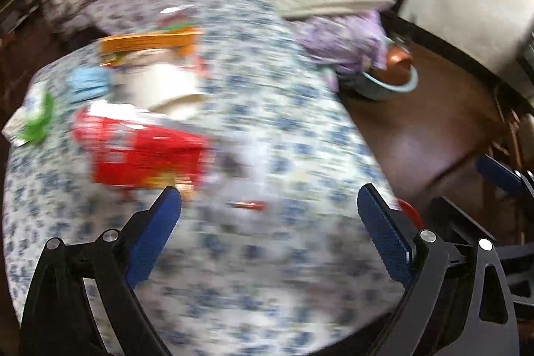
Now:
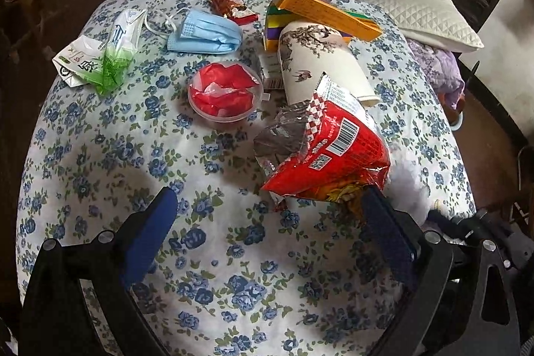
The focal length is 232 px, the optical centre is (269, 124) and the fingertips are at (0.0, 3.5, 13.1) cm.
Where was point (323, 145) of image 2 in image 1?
[102, 145]
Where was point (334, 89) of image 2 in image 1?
[103, 106]
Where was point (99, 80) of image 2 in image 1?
[30, 137]
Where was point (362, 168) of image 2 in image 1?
[164, 156]
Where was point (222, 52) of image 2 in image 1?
[100, 94]
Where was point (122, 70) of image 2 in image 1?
[41, 126]
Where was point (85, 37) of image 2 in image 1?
[21, 108]
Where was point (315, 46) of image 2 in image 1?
[133, 71]
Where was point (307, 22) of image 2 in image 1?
[133, 52]
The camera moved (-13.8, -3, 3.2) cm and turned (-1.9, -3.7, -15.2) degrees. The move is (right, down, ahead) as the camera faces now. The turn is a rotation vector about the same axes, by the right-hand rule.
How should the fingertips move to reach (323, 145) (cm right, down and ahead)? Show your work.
Same point in image 1: (102, 145)
Lens distortion: too large to triangulate
Depth ≈ 11.3 cm
Right of the camera = (x - centre x) * depth / focal length = (323 - 269) * 11.3 / 232 = 2.6 cm
Down from the camera = (y - centre y) * depth / focal length = (145 - 124) * 11.3 / 232 = 1.0 cm
From the fingertips = (right, down, depth) - fingertips = (2.6, 1.0, 11.3) - (0.0, 3.5, 13.1) = (2.6, -2.5, -1.8) cm
Between the fingers? no
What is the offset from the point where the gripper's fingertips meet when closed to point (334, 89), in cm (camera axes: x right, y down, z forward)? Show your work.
Same point in image 1: (103, 106)
Lens distortion: too large to triangulate
Depth ≈ 11.4 cm
Right of the camera = (x - centre x) * depth / focal length = (334 - 269) * 11.4 / 232 = 3.2 cm
Down from the camera = (y - centre y) * depth / focal length = (89 - 124) * 11.4 / 232 = -1.7 cm
From the fingertips = (right, down, depth) - fingertips = (3.2, -1.7, 11.4) - (0.0, 3.5, 13.1) = (3.2, -5.2, -1.7) cm
Between the fingers? no
